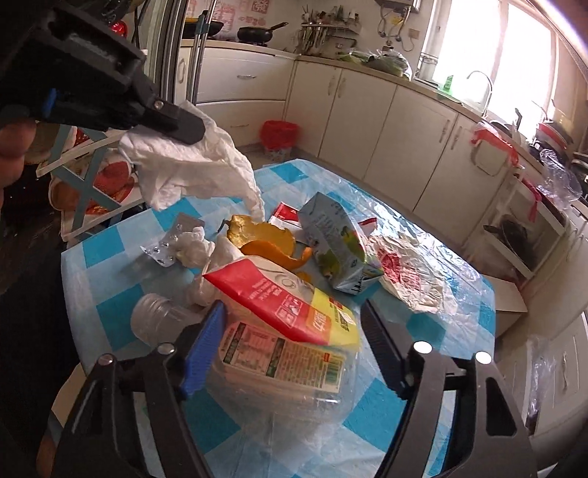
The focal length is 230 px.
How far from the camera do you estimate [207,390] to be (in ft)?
0.461

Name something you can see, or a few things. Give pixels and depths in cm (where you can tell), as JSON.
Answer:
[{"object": "plastic bottle", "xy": [154, 320], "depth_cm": 12.9}, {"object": "crumpled white tissue", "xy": [190, 173], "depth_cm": 12.0}, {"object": "clear plastic container", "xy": [278, 371]}]

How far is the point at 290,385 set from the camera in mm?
112

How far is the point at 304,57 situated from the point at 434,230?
4.637ft

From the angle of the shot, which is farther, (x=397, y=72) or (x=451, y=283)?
(x=397, y=72)

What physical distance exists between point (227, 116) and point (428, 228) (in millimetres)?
1373

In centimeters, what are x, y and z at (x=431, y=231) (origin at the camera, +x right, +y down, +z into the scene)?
(81.1, -8.8, 115.8)

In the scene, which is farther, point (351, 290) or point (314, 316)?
point (351, 290)

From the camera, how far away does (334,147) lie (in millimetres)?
1372

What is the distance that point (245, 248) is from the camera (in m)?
0.221

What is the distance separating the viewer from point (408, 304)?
0.744 feet

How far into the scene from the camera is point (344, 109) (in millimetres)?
1187

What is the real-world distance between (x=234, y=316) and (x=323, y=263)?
142 mm

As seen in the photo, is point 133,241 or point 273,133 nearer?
point 133,241

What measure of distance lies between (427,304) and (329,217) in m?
0.161

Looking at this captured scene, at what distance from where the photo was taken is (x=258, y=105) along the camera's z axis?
1.265m

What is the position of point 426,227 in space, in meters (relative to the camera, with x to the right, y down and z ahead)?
(0.780, -0.116, 1.173)

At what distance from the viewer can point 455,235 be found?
3.447 feet
